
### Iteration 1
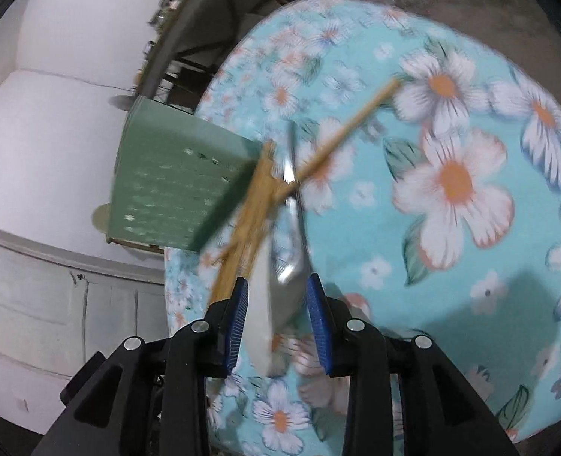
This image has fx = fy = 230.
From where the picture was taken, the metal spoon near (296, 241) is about 6.5 in away.

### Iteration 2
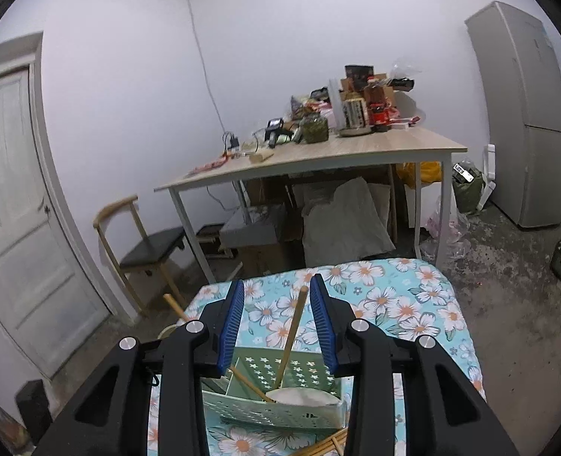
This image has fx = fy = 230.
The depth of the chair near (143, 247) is 46.5 in.
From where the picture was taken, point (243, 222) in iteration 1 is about 8.7 in away.
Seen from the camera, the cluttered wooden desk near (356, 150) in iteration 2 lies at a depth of 25.6 in.

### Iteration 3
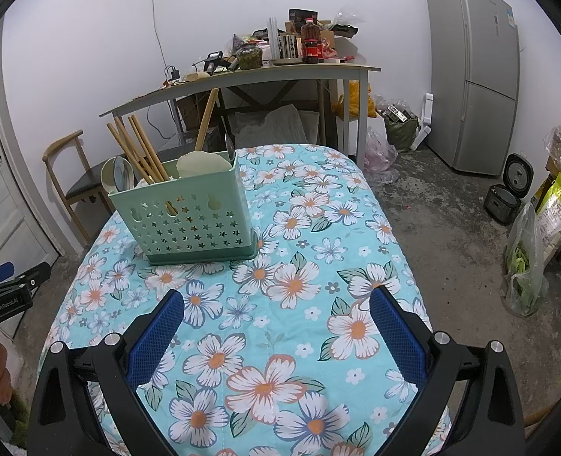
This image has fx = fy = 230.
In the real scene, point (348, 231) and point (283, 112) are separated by 45.7 in, point to point.
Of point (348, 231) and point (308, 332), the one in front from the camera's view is point (308, 332).
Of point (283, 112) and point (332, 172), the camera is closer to point (332, 172).
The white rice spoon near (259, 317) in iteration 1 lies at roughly 7.1 in from the camera.
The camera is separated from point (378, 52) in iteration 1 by 5.0 in.
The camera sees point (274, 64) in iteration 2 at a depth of 65.3 in.
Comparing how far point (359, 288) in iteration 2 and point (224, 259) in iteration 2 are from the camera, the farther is point (224, 259) in iteration 2.
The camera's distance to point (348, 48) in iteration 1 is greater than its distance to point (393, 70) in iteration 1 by 1.3 in.
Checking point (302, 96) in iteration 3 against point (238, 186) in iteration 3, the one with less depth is point (238, 186) in iteration 3.
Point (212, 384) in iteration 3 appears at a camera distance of 7.5 in.
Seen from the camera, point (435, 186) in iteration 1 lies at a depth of 3.7 in.
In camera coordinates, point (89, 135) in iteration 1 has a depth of 49.8 in.
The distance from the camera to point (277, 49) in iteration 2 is 62.1 in.
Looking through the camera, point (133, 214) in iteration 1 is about 8.9 in away.
